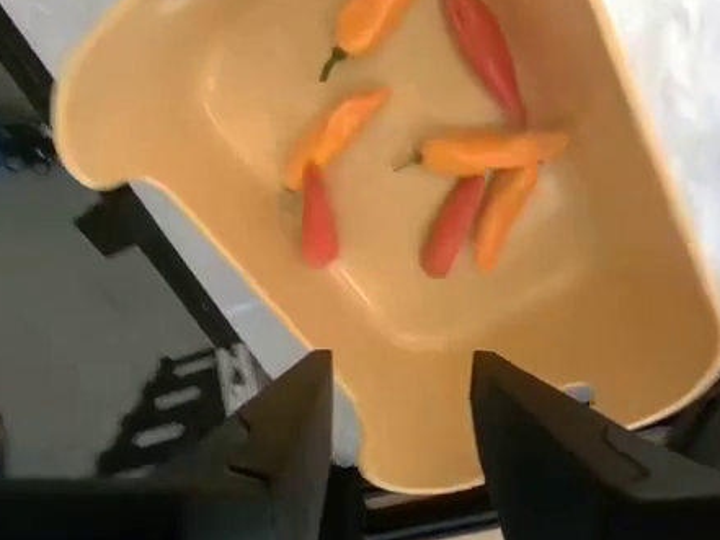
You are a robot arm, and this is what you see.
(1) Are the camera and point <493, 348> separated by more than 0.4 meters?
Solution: no
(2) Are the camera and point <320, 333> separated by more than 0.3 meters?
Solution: no
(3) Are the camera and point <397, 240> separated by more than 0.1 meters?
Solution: yes
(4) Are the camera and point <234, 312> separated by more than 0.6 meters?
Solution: no
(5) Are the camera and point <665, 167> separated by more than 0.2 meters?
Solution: no
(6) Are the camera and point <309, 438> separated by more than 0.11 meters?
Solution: no
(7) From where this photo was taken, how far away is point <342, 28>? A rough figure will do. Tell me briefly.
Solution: Estimated at 0.19 meters.
